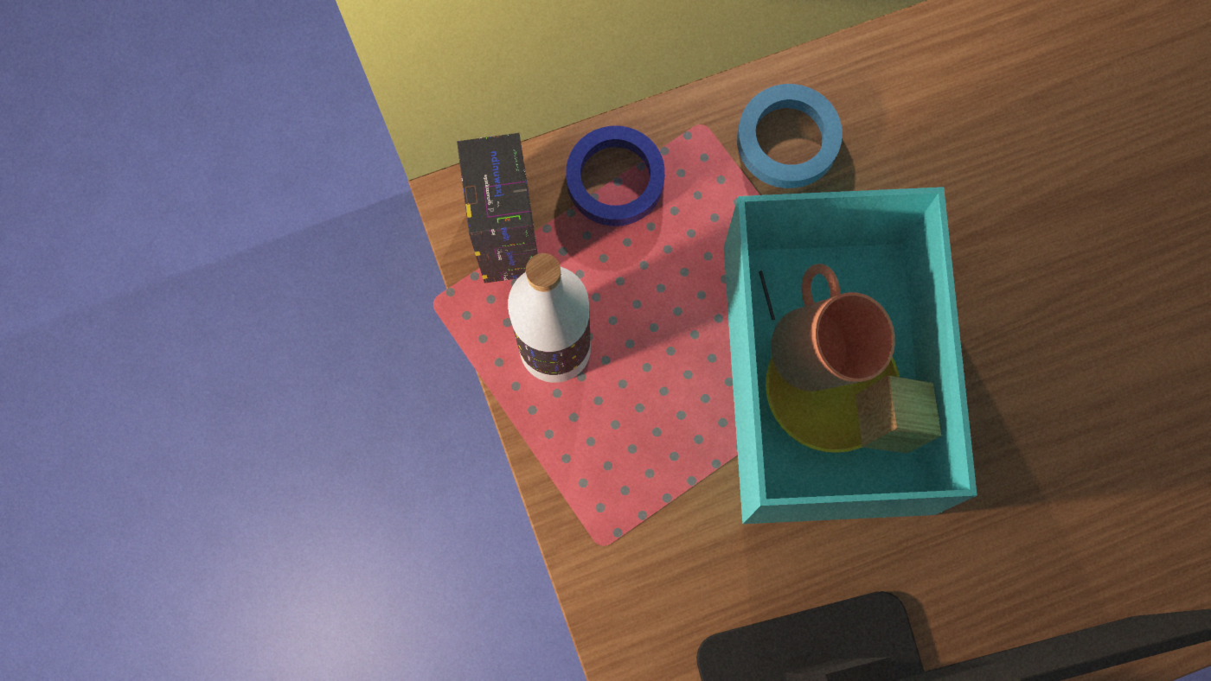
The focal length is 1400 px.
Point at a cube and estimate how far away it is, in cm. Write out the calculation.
Location: (898, 414)
Edges: (859, 419), (937, 408)
Span in the image = √((937 − 859)² + (419 − 408)²) = 79 px
True span ≈ 7.6 cm
Distance = focal length × true span / span in the image = 1400 × 7.6 / 79 = 134.7 cm
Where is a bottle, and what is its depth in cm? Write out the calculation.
Location: (550, 320)
Edges: (511, 320), (589, 315)
Span in the image = √((589 − 511)² + (320 − 315)²) = 78 px
True span ≈ 7.2 cm
Distance = focal length × true span / span in the image = 1400 × 7.2 / 78 = 129.2 cm
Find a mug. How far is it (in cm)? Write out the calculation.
Location: (842, 337)
Edges: (787, 313), (885, 367)
Span in the image = √((885 − 787)² + (367 − 313)²) = 112 px
True span ≈ 11.0 cm
Distance = focal length × true span / span in the image = 1400 × 11.0 / 112 = 137.5 cm
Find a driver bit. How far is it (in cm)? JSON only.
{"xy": [766, 295], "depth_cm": 150.0}
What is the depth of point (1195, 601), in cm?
143.3
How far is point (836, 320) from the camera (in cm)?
144.0
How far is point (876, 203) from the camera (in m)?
1.376
